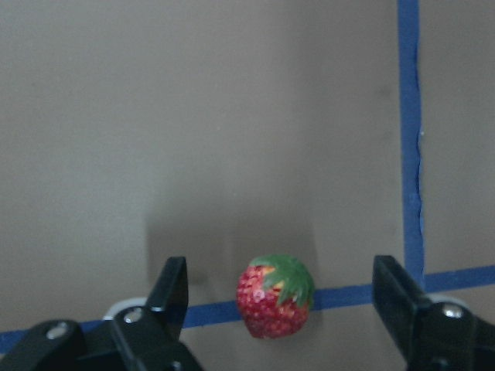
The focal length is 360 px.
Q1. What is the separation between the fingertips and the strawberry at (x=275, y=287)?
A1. The gap is 2.2 cm.

